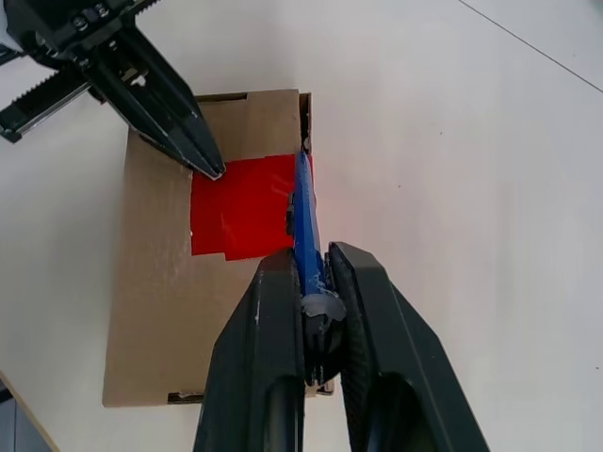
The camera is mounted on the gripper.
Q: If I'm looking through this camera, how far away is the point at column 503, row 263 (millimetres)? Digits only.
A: 215
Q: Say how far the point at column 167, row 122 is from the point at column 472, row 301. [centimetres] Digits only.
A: 18.7
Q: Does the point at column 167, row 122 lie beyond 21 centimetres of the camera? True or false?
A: False
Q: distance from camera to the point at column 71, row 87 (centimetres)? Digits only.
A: 16.9
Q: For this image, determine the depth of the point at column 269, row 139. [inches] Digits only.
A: 7.0
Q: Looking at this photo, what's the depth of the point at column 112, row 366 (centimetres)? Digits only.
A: 14.4
